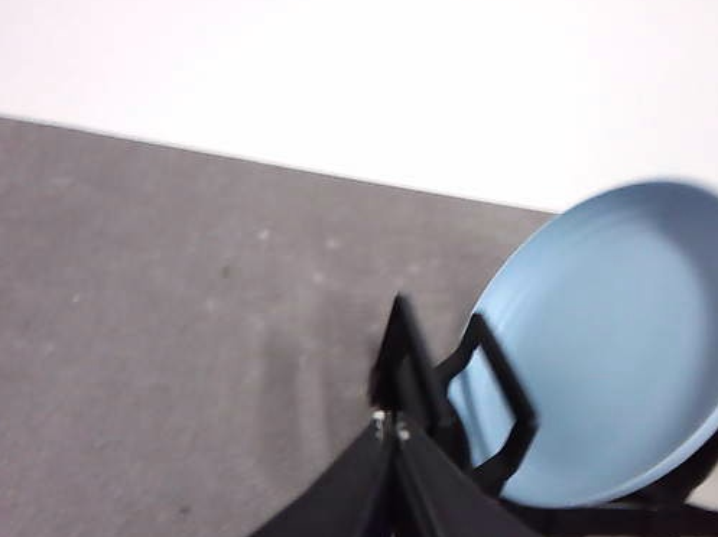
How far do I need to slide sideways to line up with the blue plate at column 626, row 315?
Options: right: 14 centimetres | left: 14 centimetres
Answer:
right: 14 centimetres
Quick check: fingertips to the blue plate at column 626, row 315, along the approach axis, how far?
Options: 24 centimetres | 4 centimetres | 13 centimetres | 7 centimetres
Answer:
24 centimetres
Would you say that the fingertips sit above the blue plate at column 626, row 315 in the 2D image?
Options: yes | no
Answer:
no
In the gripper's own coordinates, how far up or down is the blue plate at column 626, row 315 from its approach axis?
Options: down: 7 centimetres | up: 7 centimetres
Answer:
down: 7 centimetres
